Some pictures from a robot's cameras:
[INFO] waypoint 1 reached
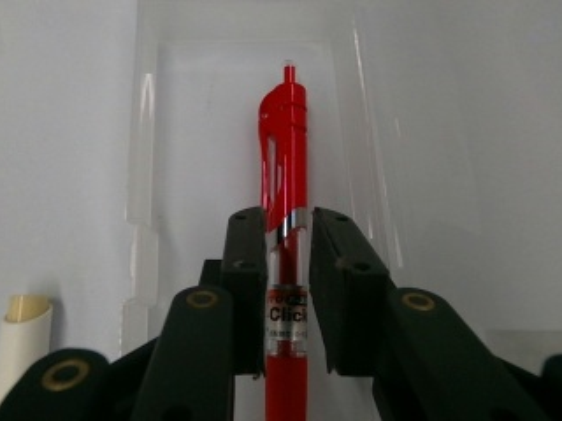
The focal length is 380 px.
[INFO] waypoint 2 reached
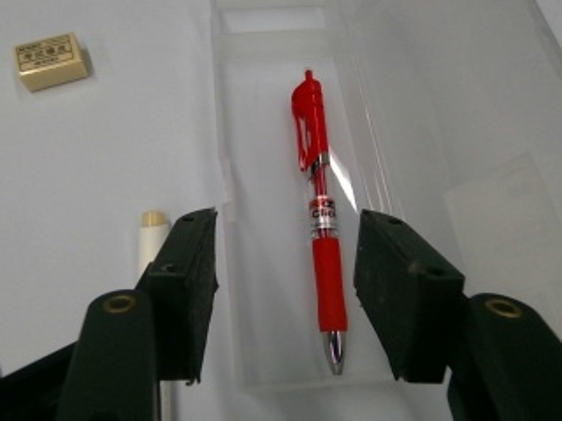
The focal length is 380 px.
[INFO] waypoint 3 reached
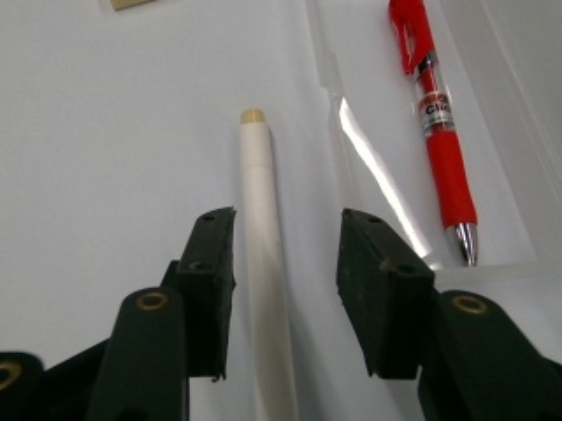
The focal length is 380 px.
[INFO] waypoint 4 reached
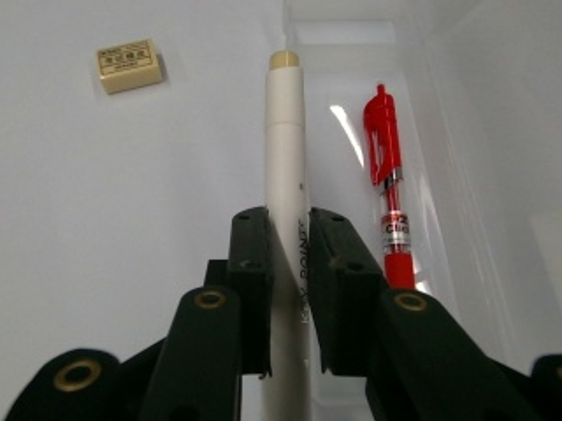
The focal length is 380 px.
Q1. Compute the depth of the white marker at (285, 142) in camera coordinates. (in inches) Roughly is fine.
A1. Maybe 4 in.

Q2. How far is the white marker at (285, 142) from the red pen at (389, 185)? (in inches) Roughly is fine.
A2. Around 4 in, point to point.

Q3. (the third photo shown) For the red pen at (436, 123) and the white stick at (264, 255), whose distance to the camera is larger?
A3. The red pen.

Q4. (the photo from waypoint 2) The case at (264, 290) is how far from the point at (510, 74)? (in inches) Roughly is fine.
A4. It's about 5 in.

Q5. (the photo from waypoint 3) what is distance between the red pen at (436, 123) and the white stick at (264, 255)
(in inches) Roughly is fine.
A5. The distance is about 3 in.

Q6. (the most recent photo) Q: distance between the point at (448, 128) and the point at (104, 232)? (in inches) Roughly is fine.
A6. My estimate is 7 in.

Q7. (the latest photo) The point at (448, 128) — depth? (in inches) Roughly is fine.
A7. 8 in, roughly.

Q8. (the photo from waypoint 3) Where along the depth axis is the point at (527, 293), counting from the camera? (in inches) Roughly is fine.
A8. It's roughly 6 in from the lens.

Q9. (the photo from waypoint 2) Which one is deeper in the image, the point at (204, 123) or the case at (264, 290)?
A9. The point at (204, 123).

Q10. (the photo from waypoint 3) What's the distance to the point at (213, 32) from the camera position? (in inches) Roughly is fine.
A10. About 7 in.

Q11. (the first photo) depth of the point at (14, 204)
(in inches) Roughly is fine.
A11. The camera is 5 in from the point at (14, 204).

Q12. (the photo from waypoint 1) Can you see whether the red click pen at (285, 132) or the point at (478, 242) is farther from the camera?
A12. My answer is the point at (478, 242).

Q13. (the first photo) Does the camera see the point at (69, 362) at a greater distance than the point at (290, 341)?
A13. Nope

